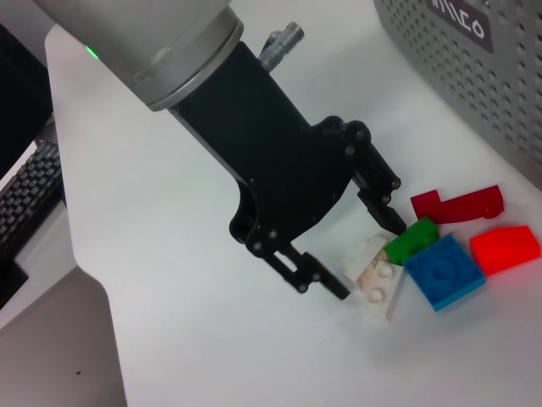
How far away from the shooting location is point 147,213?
41.8 cm

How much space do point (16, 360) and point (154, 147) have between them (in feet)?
1.692

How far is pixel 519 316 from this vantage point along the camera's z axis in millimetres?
263

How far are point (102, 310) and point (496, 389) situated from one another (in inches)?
26.91

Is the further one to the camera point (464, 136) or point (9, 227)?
point (9, 227)

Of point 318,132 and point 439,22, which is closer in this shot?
point 318,132

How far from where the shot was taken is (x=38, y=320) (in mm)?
757

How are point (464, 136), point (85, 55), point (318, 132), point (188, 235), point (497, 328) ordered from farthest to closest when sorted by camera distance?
point (85, 55) > point (188, 235) > point (464, 136) > point (497, 328) > point (318, 132)

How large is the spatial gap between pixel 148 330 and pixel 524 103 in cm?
27.0

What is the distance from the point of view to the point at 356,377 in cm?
28.1

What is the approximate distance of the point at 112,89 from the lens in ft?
1.761

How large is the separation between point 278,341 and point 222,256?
80mm

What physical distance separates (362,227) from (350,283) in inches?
1.51

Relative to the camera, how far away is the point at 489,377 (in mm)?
255

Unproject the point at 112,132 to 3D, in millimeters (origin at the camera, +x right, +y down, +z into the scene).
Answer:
(-158, -71, 498)

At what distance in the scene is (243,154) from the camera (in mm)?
216

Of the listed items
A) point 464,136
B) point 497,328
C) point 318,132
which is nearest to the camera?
point 318,132

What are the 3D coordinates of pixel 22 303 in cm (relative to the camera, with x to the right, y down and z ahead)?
(-36.2, 13.9, 73.8)

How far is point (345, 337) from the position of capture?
294mm

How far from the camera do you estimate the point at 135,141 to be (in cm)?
47.6

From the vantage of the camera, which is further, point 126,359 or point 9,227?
point 9,227

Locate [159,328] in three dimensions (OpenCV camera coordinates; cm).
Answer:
(-8.0, 8.4, 35.4)

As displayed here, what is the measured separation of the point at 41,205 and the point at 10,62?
0.217 metres
